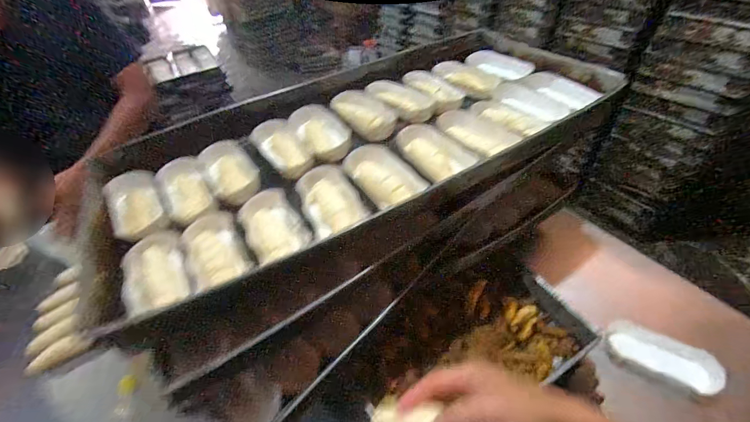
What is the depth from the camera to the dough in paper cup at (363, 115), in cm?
60.3
